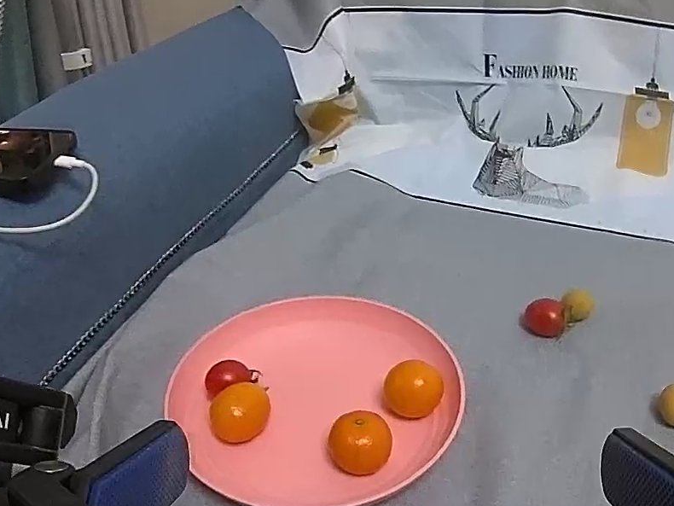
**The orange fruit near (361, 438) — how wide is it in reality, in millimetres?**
39 millimetres or so.

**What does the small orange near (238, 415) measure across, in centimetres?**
Around 3.9 centimetres, I'd say.

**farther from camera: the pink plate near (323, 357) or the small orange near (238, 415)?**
The pink plate.

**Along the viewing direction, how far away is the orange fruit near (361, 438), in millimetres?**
Around 369 millimetres.

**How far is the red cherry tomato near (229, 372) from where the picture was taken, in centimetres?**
The red cherry tomato near (229, 372) sits about 41.8 centimetres away.

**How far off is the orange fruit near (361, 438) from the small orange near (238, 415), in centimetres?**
8.1 centimetres

